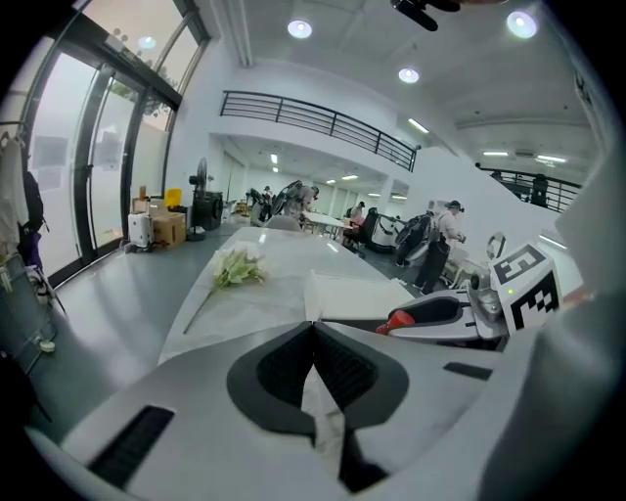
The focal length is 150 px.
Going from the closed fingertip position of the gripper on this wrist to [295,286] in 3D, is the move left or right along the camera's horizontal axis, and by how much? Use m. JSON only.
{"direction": "left", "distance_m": 0.053}

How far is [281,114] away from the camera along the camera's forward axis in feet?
10.023

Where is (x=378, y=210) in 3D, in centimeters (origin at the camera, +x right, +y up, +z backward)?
(219.0, 131.2, -458.7)

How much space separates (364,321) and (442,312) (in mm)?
121

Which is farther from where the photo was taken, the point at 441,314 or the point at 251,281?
the point at 251,281

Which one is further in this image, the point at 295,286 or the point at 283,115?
the point at 283,115

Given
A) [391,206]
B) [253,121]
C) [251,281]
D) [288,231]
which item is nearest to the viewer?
[251,281]

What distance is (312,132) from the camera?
10.875 feet

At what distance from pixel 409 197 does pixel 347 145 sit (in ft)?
8.629

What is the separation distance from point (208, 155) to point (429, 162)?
636.9 centimetres

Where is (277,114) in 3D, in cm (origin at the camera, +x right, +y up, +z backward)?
(-90.9, 355.5, -302.3)

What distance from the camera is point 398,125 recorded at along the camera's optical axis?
4409mm

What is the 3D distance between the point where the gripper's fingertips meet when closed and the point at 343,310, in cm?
14.0

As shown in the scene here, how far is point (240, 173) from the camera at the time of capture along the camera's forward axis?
6.183 meters

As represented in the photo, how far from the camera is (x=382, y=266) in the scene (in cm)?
308.4

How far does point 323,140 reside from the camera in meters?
3.442

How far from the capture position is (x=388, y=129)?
376.7 centimetres

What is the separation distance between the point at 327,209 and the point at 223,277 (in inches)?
305.22

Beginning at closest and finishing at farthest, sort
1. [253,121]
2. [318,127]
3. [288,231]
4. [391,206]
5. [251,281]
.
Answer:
[251,281]
[288,231]
[253,121]
[318,127]
[391,206]

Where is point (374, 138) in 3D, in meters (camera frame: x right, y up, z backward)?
(1.933, 3.490, -3.764)

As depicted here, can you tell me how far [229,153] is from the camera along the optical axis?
183.30 inches

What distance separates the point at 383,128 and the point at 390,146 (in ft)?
2.050

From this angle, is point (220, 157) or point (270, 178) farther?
point (270, 178)

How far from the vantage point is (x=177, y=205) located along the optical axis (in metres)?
2.229

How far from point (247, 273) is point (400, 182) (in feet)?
18.566

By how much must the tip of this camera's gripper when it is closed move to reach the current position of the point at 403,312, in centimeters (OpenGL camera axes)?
(11.7, -3.2, -6.5)

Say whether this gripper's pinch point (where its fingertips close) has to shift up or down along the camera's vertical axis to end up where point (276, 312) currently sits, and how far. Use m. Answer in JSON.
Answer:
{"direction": "down", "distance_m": 0.079}
